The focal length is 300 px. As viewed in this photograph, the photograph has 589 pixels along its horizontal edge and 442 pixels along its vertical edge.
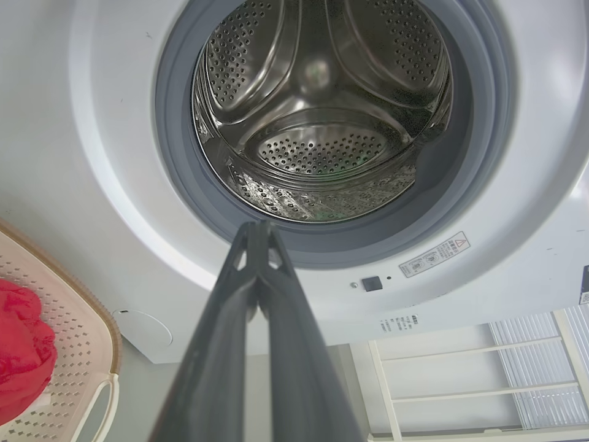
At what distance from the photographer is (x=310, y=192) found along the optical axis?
0.751 metres

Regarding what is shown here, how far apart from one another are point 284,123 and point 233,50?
186mm

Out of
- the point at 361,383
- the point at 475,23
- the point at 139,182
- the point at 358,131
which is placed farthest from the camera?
the point at 361,383

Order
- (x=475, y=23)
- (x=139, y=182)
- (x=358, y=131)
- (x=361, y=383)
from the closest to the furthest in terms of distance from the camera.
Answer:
1. (x=475, y=23)
2. (x=139, y=182)
3. (x=358, y=131)
4. (x=361, y=383)

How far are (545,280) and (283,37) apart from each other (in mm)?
568

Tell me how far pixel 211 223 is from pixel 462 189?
11.28 inches

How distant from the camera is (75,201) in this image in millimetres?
357

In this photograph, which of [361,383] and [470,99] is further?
[361,383]

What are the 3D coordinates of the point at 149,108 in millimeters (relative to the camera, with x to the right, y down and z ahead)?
(-154, -119, 305)

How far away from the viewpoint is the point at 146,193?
0.365 m

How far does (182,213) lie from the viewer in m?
0.381

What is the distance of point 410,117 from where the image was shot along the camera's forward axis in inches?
26.03

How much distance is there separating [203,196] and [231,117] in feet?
1.279

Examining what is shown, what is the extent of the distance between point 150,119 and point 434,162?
0.327 meters

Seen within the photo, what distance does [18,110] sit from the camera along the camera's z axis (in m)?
0.292

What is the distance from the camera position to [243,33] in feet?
1.941

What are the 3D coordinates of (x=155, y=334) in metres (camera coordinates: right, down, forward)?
(-0.245, 0.201, 0.515)

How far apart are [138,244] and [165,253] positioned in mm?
37

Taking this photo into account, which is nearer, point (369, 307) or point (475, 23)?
point (475, 23)

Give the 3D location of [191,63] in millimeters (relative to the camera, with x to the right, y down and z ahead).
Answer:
(-98, -150, 275)

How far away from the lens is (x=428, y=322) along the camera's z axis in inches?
16.80

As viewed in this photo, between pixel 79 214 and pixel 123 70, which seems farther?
pixel 79 214

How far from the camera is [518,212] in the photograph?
0.338 metres
